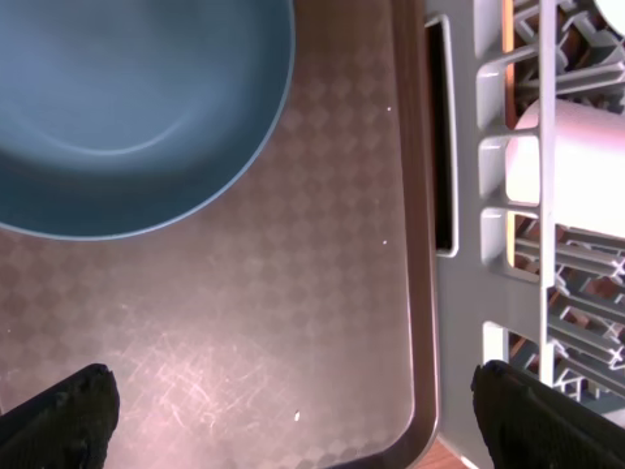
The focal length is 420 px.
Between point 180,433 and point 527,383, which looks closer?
point 527,383

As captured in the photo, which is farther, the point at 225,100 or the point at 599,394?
the point at 599,394

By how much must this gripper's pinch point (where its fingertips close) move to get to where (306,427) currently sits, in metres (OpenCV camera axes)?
(0.001, 0.106, 0.210)

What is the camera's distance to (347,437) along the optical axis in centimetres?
31.7

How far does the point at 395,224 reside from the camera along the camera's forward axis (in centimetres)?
29.9

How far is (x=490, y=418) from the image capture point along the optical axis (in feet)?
0.283

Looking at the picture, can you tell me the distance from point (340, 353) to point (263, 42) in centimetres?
20.9

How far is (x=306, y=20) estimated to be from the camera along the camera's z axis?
261mm

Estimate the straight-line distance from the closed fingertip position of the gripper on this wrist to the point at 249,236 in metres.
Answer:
0.182

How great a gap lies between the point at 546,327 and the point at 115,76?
0.272 meters

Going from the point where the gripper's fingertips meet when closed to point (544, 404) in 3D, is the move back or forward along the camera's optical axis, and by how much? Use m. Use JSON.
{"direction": "back", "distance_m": 0.025}

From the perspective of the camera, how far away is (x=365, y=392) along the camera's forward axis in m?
0.315

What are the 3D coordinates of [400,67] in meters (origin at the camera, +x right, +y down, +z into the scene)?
(0.058, -0.110, 0.281)

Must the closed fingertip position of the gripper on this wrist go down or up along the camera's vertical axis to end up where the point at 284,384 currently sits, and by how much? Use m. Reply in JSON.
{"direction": "down", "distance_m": 0.071}

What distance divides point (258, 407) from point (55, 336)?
13.8 cm

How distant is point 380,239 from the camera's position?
0.298 meters

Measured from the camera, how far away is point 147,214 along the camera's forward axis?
0.214m

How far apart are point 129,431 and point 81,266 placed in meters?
0.113

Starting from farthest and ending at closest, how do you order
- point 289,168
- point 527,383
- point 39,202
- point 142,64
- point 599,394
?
point 599,394 → point 289,168 → point 142,64 → point 39,202 → point 527,383

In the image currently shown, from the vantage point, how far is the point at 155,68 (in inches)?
9.36

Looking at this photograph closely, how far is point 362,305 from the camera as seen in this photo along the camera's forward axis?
30.2 centimetres

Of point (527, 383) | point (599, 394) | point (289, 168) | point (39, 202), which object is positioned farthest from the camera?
point (599, 394)

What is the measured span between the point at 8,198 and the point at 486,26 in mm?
263

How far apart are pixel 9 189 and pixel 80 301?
0.076 m

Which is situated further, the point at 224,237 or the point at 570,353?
the point at 570,353

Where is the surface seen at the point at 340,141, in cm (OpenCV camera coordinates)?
(1.8, -6.1, 27.8)

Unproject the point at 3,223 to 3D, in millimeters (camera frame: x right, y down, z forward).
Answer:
(-142, -5, 186)
